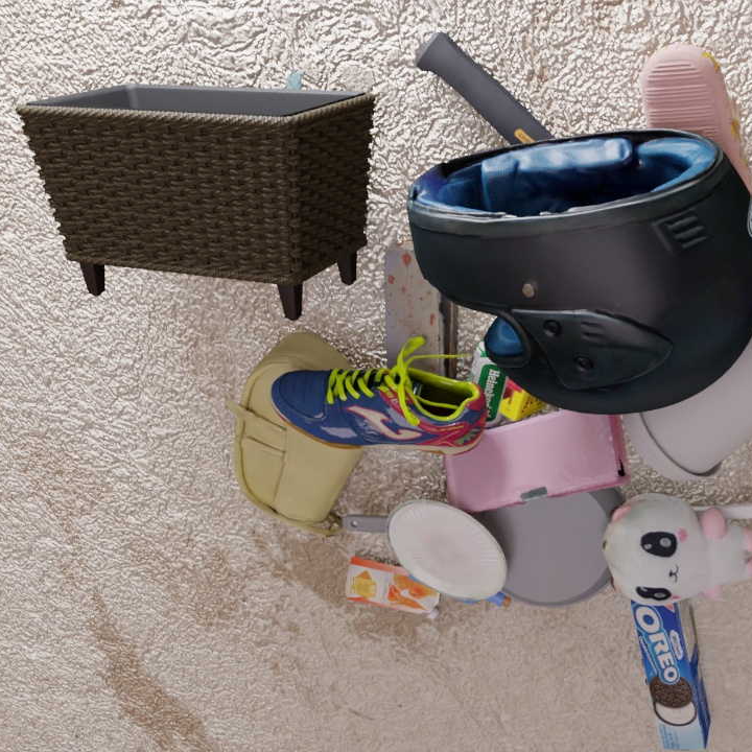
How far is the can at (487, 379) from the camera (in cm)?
109.0
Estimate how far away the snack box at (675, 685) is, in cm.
116.5
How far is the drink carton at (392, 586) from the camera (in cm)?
125.1
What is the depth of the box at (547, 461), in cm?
105.0
